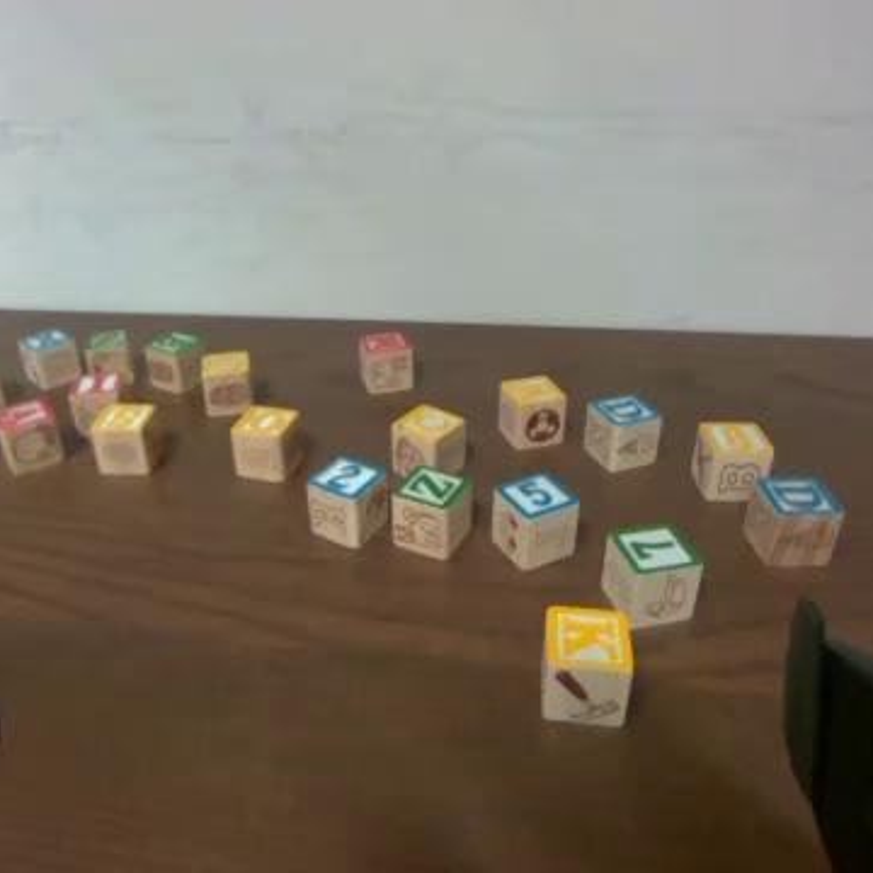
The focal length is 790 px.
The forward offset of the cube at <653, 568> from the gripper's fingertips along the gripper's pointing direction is 20.0 centimeters.
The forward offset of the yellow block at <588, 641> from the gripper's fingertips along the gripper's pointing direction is 16.2 centimeters.
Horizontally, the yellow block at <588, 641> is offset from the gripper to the right.
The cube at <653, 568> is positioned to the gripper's right.
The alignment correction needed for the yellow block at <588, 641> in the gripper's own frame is 7.7 centimeters to the right and 12.0 centimeters down.
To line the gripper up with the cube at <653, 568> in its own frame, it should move 11.3 centimeters to the right and 11.4 centimeters down.
